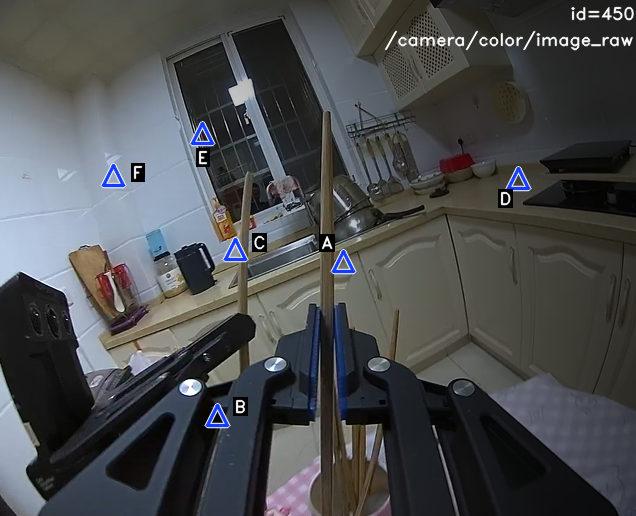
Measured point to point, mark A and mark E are 1.2 m apart.
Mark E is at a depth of 1.5 m.
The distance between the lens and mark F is 1.2 m.
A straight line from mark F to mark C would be 0.9 m long.
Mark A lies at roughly 1.1 m from the camera.
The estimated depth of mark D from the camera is 1.0 m.
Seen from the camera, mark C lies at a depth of 1.6 m.
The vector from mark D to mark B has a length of 1.4 m.
